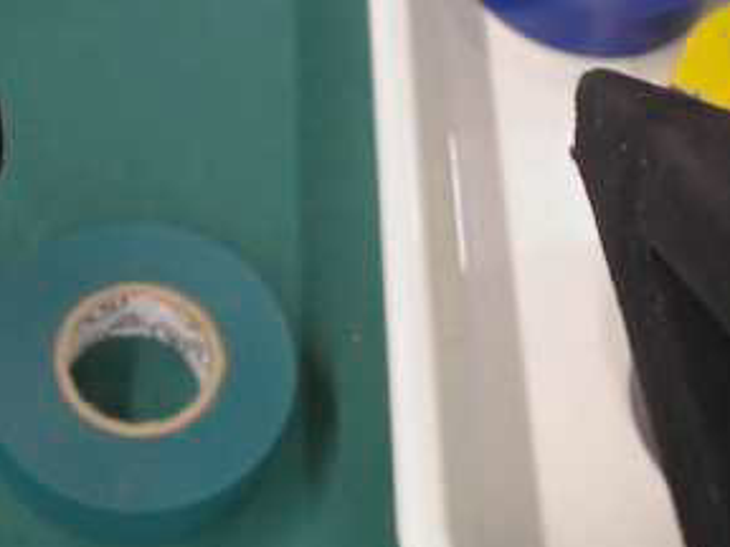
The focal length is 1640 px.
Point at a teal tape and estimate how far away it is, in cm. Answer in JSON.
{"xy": [122, 279], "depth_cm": 37.4}
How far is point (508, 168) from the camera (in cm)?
42.5
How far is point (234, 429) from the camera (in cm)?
35.5
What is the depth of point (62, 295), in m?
0.369
